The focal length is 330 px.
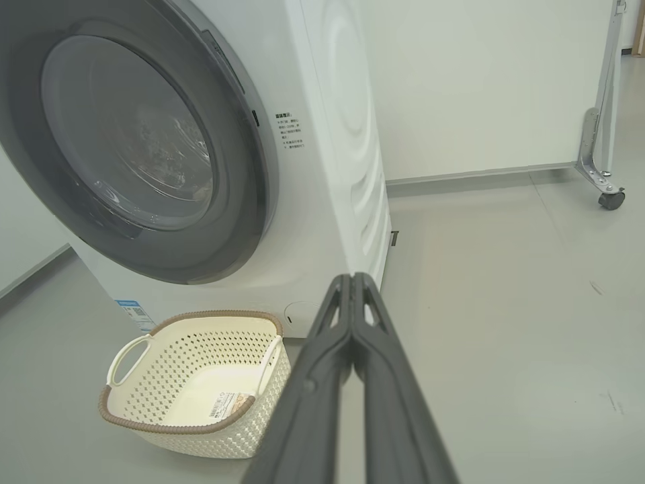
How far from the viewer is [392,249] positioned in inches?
37.49

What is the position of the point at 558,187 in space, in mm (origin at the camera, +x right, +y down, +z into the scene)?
(766, -175, 1006)

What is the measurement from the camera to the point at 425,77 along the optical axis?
0.943 m

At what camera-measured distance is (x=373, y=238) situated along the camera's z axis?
0.723 m

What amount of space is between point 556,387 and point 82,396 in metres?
0.981

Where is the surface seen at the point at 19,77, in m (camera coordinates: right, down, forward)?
(-0.438, -0.238, 0.503)

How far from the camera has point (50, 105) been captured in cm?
54.8

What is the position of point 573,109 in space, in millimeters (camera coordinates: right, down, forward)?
(735, -389, 898)

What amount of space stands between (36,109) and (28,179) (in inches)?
4.77

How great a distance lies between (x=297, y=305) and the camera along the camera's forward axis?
2.155 feet

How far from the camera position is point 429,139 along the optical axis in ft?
3.413

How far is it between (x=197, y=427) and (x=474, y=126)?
40.36 inches

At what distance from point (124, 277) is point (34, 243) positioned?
0.861 metres

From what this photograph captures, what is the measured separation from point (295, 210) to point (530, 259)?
24.25 inches

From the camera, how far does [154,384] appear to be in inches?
26.25

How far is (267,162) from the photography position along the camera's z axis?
1.625 ft

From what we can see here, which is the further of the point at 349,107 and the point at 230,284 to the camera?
the point at 230,284

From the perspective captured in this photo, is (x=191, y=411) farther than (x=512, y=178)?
No

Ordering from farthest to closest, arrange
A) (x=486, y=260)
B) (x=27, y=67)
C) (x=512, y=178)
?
(x=512, y=178) > (x=486, y=260) > (x=27, y=67)

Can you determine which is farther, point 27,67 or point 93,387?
point 93,387

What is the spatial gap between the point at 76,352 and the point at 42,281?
63.8 centimetres

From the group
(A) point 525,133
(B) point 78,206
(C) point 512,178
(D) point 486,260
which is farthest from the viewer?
(C) point 512,178

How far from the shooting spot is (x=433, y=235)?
3.150 ft
